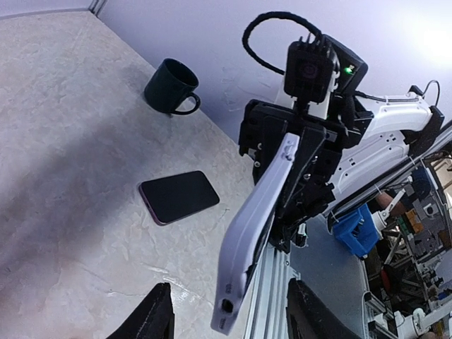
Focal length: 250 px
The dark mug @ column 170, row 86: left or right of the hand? Left
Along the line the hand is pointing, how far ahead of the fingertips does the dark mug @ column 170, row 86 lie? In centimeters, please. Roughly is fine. 42 cm
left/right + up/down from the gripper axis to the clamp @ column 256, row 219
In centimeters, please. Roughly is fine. Right by 1 cm, up by 3 cm
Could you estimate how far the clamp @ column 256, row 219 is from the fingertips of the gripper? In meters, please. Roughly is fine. 0.03 m
